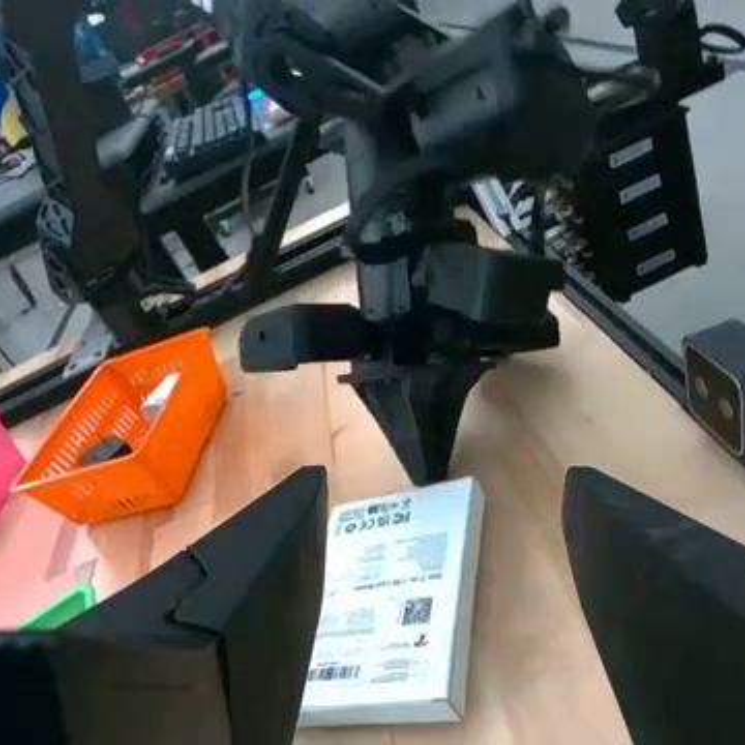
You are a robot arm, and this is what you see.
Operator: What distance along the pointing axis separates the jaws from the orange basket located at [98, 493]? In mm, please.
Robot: 297 millimetres.
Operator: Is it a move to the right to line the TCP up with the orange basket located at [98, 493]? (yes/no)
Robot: No.
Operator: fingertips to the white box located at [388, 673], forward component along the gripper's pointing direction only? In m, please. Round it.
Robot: 0.11 metres.
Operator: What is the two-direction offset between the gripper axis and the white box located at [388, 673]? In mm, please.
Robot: It's 10 millimetres left and 146 millimetres down in the gripper's frame.
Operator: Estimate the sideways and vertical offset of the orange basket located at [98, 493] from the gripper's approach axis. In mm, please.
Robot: You'd move 205 millimetres left and 170 millimetres down.
